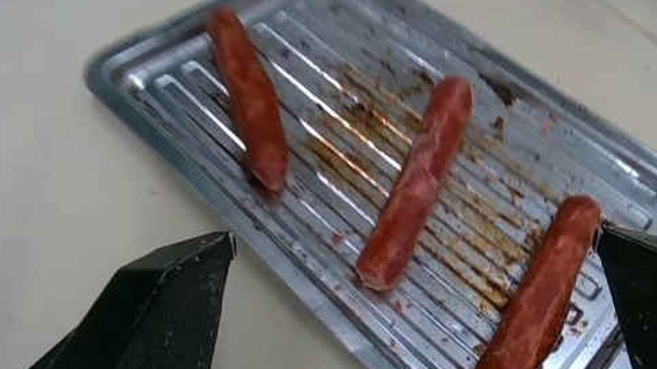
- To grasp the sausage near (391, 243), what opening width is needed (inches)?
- 0.7 in
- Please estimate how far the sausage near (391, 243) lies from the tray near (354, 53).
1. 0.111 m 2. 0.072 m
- 1.
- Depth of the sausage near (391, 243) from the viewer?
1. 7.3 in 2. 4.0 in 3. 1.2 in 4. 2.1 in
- 1.
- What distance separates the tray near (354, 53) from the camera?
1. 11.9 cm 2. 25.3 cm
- 2.
